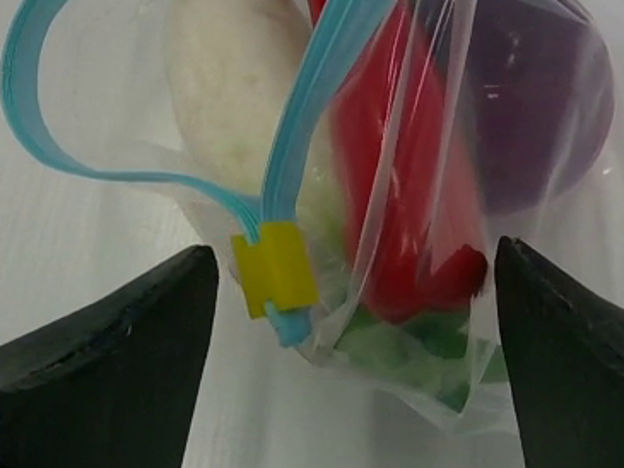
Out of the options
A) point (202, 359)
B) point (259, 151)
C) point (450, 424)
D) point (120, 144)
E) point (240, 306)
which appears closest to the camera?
point (202, 359)

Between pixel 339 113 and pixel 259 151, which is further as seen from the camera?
pixel 259 151

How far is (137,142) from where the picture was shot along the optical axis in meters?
0.265

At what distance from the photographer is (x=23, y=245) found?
0.265 meters

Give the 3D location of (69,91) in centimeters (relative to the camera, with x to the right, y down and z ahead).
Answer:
(-9.7, -5.7, 27.6)

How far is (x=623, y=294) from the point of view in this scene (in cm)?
21.9

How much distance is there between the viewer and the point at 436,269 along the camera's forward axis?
0.491ft

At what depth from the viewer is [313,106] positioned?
0.424 ft

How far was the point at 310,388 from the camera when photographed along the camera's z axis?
232mm

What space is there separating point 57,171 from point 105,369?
0.631 ft

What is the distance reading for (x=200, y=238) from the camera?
0.827 feet

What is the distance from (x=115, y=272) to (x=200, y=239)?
0.110 feet

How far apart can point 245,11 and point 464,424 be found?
14.6cm

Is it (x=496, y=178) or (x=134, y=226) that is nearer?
(x=496, y=178)

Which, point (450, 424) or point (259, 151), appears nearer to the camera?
point (259, 151)

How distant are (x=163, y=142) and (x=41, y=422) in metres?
0.194

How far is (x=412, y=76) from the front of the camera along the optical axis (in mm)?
149

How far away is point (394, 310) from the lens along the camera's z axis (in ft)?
0.496

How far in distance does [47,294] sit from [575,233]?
0.625 ft

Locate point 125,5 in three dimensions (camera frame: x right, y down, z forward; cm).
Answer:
(-7.7, -9.5, 28.0)

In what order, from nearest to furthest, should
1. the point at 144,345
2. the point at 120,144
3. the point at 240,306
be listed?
the point at 144,345 < the point at 240,306 < the point at 120,144

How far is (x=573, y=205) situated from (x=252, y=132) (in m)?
0.117

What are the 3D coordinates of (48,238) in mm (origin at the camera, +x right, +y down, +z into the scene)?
(-98, 1, 263)
